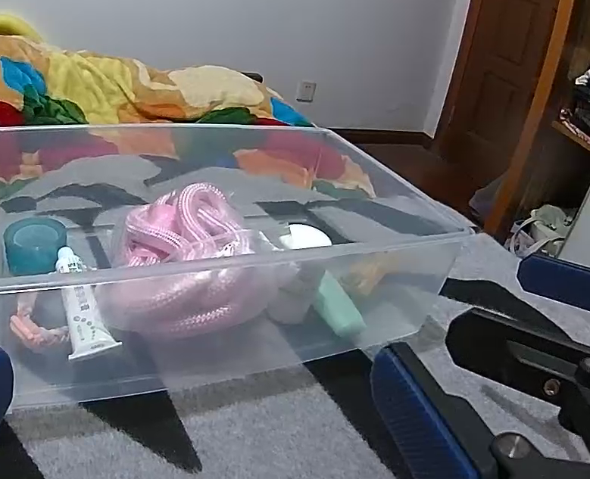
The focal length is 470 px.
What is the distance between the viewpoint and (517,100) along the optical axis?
2027 millimetres

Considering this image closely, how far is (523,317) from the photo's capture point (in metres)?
0.316

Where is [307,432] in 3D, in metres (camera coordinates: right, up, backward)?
(0.009, -0.087, -0.200)

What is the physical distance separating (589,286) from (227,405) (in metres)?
0.177

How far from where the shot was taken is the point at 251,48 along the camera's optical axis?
6.040 feet

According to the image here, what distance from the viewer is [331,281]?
0.206 metres

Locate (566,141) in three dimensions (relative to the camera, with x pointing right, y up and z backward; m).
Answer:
(1.005, 0.328, -1.458)

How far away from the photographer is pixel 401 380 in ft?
0.334

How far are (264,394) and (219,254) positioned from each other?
0.070 metres

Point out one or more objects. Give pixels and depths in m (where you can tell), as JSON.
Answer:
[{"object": "clear plastic bin", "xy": [118, 382]}, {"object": "white ointment tube", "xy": [84, 310], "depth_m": 0.150}, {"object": "teal tape roll", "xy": [35, 244], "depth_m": 0.231}, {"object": "pink coiled cord", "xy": [186, 261]}, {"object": "mint bottle", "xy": [339, 306], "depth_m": 0.221}]

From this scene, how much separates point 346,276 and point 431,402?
119 mm

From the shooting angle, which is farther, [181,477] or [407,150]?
[407,150]

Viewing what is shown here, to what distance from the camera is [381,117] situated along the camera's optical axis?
2447 millimetres

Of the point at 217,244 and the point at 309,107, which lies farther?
the point at 309,107

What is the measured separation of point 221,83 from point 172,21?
943 millimetres

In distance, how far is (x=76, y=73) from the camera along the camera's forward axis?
0.750m

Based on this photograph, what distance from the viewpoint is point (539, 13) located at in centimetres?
179.7

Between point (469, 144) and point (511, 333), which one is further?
point (469, 144)
